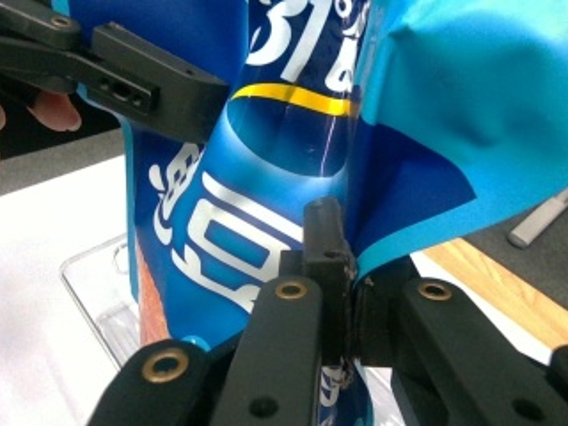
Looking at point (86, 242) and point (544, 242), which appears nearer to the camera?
point (86, 242)

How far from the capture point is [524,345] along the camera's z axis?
13.27 inches

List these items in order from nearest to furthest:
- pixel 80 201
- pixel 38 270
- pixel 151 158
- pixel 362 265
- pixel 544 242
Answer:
pixel 362 265, pixel 151 158, pixel 38 270, pixel 80 201, pixel 544 242

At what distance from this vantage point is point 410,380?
7.3 centimetres

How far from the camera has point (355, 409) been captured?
0.09 m

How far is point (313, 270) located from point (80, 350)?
294 millimetres

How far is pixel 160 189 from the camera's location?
152 mm

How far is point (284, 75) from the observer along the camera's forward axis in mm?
93

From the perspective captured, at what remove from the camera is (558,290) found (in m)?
1.18

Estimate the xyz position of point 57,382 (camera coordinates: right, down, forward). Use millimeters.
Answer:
(-163, 123, 285)

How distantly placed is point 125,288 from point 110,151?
3.553ft

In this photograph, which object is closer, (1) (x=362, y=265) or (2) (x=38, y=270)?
(1) (x=362, y=265)

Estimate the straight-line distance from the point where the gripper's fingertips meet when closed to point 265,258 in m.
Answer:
0.02

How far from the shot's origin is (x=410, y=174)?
0.231 ft

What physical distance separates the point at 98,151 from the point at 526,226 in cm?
147.8

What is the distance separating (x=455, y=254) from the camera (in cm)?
43.0

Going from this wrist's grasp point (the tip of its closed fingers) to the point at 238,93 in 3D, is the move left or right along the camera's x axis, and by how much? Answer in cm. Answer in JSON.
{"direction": "left", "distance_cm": 2.5}

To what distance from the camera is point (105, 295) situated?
0.31m

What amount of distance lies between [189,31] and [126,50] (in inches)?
0.87

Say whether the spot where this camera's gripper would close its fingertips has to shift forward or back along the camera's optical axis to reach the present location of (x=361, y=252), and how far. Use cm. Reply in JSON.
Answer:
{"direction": "back", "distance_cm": 3.0}

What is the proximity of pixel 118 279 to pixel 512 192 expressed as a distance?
0.30 m

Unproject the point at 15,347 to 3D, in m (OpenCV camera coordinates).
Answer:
(-0.204, 0.102, 0.300)

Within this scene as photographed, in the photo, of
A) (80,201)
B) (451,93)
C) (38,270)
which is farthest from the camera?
(80,201)

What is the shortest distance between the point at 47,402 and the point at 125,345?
0.06m

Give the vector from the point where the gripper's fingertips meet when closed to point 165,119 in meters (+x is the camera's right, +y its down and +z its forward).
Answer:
(-0.048, -0.034, 0.003)

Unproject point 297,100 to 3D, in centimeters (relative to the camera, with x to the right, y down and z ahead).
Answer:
(0.3, -2.8, 9.5)

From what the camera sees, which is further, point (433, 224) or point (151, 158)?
point (151, 158)
